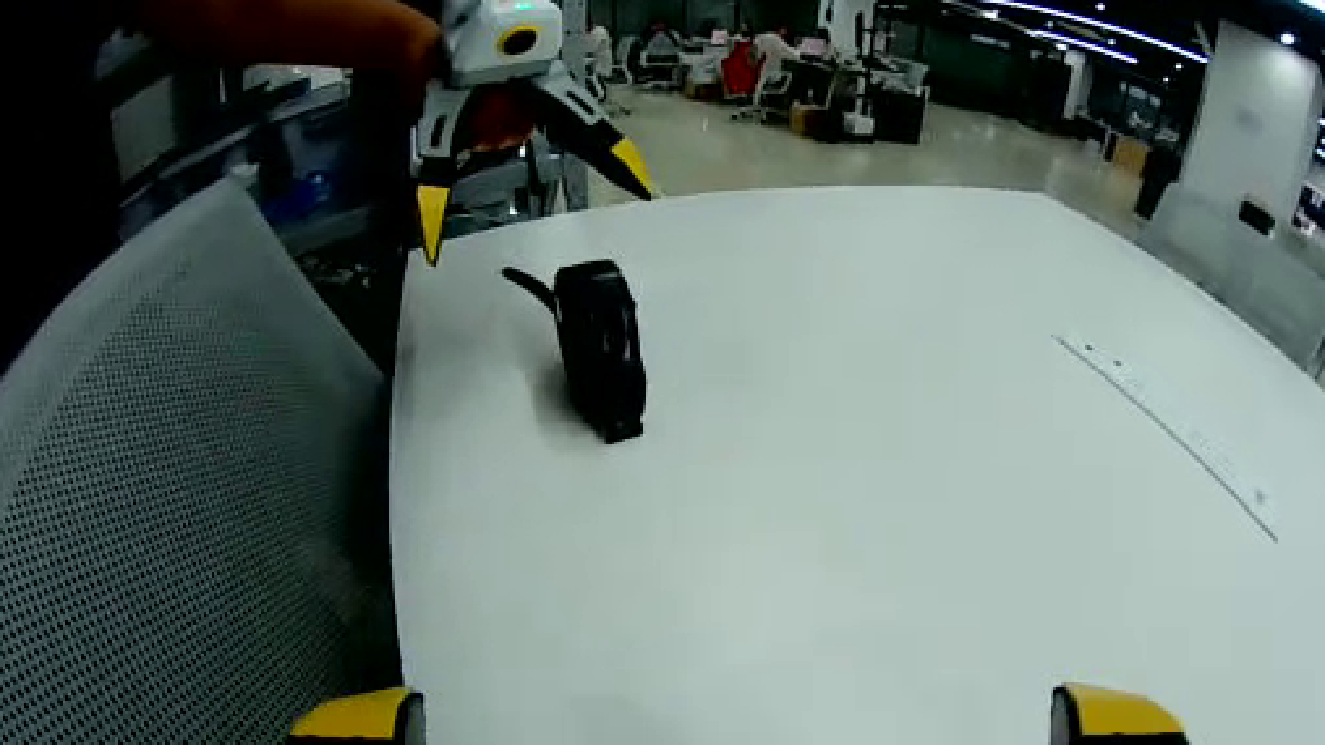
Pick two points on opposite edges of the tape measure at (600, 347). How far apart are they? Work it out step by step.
Actual span: about 11.1 cm
Edge pixels: (559, 268), (642, 426)
Span in the image = sqrt((642 - 559)^2 + (426 - 268)^2) = 178 px
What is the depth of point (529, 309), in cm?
44.6
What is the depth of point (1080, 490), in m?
0.326
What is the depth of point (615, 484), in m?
0.306
